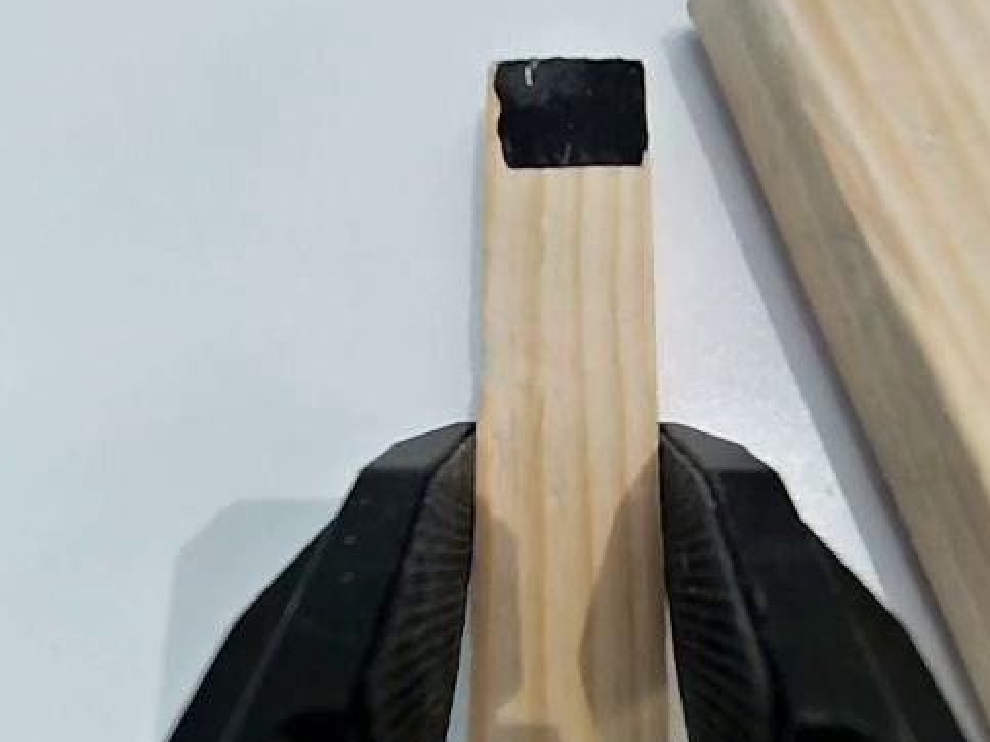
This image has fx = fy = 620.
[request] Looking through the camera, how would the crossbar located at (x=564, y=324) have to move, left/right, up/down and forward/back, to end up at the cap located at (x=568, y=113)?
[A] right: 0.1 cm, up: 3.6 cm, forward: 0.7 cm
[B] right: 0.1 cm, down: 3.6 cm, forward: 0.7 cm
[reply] A
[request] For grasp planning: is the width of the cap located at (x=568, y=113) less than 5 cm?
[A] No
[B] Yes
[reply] B
